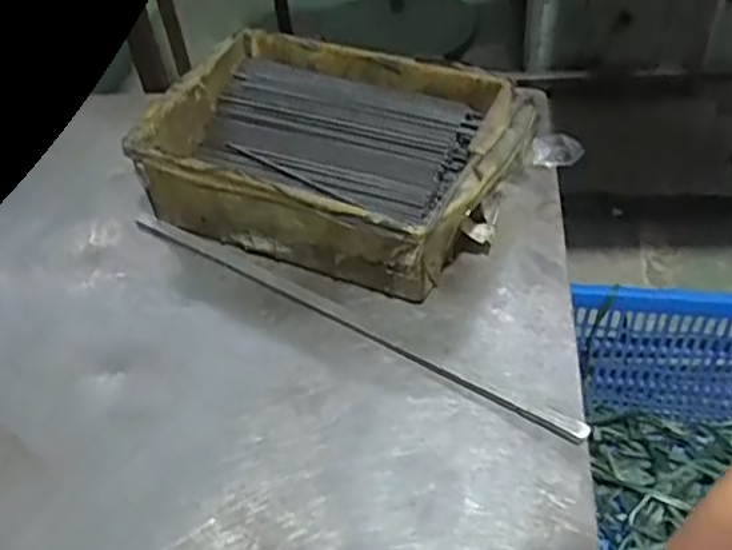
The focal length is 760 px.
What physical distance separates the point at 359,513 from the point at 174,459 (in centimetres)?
11.6

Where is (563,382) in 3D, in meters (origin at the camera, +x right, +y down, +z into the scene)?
(0.125, 0.068, 0.483)

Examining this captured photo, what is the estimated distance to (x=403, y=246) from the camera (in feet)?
1.555

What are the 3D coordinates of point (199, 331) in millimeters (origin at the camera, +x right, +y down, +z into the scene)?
(-114, 39, 521)

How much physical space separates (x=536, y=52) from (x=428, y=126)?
1.418 metres

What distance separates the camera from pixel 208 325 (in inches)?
20.68

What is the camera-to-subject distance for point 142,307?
53.7 cm

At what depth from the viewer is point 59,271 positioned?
56.3cm

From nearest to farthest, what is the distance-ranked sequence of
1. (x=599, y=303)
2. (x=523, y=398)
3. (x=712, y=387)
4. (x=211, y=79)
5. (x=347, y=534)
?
(x=347, y=534) < (x=523, y=398) < (x=211, y=79) < (x=599, y=303) < (x=712, y=387)

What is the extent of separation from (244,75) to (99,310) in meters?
0.238

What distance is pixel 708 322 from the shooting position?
3.581 ft

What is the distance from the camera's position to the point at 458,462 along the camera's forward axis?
0.442 meters

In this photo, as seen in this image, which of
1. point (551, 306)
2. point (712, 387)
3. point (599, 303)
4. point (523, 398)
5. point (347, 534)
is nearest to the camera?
point (347, 534)

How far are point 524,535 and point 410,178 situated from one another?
268 millimetres

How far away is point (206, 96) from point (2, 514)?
341 mm

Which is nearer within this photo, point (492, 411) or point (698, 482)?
point (492, 411)

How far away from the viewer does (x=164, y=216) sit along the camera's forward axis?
58.4 cm

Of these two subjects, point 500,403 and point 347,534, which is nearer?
point 347,534

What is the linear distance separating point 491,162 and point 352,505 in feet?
0.782

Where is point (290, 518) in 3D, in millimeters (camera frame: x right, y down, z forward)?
(-42, 135, 424)

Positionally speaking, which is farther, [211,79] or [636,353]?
[636,353]

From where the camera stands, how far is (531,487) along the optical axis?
1.412ft

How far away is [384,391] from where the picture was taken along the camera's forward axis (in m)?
0.476
